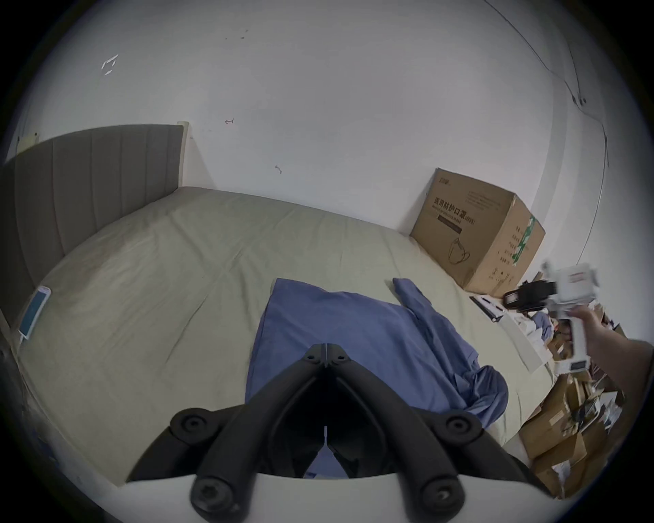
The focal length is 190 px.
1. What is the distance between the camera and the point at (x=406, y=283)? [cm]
56.3
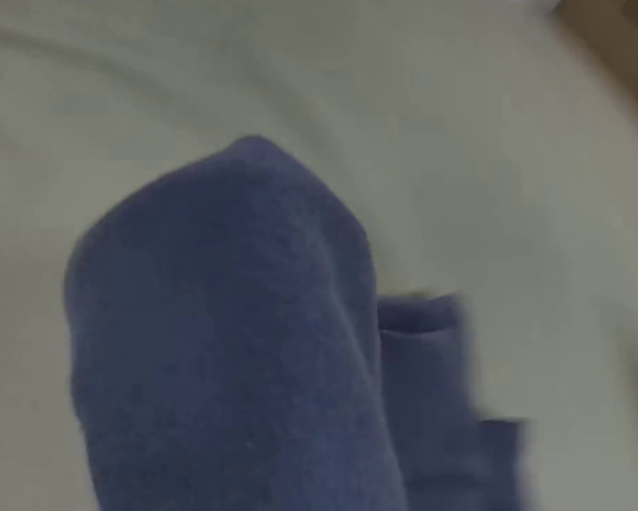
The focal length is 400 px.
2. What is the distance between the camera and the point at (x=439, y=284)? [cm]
27.2
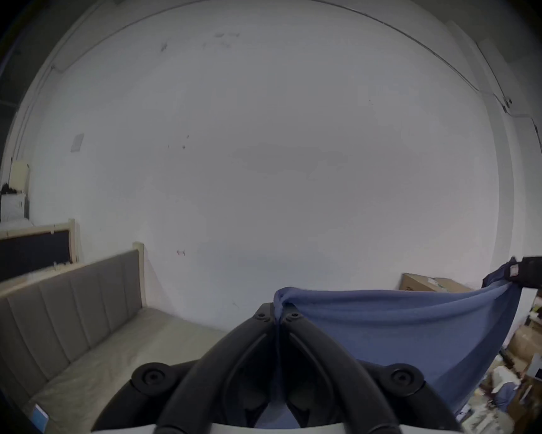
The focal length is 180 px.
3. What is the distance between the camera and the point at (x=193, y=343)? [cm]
67.0
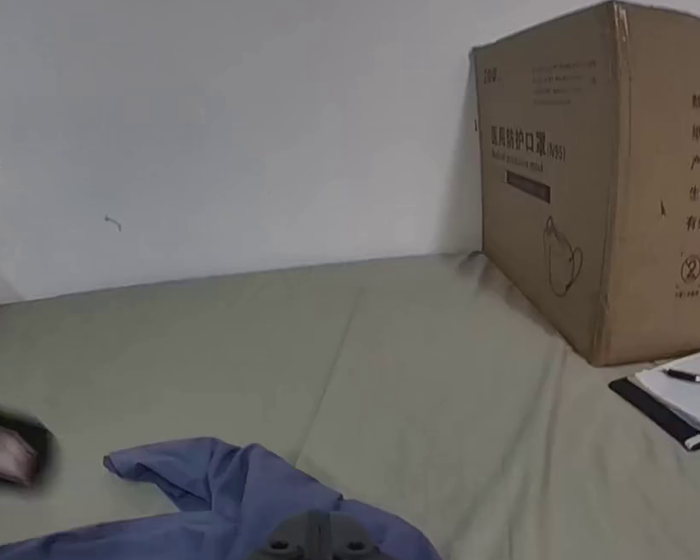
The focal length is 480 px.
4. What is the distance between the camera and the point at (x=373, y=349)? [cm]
73.4
